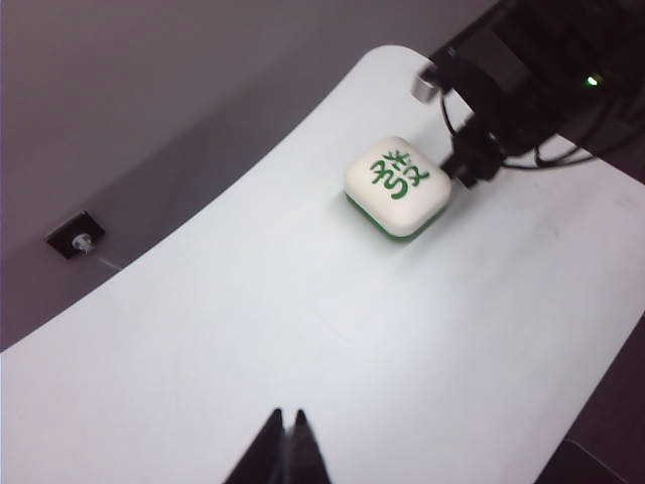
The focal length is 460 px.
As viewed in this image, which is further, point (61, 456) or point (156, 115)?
point (156, 115)

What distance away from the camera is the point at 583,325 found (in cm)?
47.1

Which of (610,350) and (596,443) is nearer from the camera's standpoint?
(610,350)

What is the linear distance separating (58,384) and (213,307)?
0.16 meters

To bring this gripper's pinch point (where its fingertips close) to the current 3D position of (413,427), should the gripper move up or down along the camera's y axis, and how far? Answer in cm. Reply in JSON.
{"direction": "down", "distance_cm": 13.4}

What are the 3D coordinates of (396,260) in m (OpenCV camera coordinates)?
(0.073, 0.019, 0.509)

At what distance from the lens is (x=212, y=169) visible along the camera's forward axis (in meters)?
1.04

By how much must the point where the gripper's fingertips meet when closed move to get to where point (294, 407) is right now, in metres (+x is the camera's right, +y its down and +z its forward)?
(-0.026, 0.120, 0.345)

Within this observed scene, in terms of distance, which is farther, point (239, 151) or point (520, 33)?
point (239, 151)

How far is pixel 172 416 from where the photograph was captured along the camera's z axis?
17.20 inches

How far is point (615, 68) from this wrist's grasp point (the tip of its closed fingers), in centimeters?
36.3

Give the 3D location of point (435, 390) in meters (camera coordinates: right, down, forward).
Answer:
(0.101, 0.143, 0.444)

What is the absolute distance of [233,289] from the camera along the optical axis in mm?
497

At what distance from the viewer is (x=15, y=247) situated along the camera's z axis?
0.80 meters

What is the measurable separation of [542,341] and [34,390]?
505mm

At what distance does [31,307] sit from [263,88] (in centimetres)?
64.9

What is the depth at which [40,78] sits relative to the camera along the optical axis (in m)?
0.65

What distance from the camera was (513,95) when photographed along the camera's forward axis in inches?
15.86

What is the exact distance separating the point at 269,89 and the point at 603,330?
80.8 centimetres

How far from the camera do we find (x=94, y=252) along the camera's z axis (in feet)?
3.06

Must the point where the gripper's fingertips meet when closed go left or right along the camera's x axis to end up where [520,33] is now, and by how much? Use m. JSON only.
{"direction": "right", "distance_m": 0.156}

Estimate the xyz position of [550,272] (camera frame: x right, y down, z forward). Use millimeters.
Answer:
(239, 32, 499)

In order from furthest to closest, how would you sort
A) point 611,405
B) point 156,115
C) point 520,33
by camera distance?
point 611,405 → point 156,115 → point 520,33

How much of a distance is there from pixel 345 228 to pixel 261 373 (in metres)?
0.18

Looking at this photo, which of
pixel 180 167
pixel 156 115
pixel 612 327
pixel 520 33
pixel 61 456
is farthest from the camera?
pixel 180 167

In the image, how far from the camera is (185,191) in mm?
1021

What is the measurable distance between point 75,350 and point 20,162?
39.8 cm
